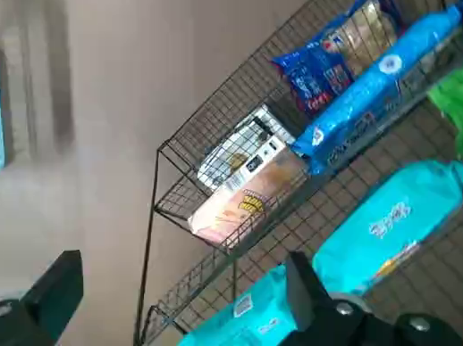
Operator: Would it be wrong to say the gripper is to the left of the long blue pack at (384, 74) in the wrist camera image?
a. yes
b. no
Robot: b.
Operator: Which direction, left or right, do you sweep the long blue pack at (384, 74) to get it farther from the gripper, as the camera sees it?
a. left
b. right
Robot: b.
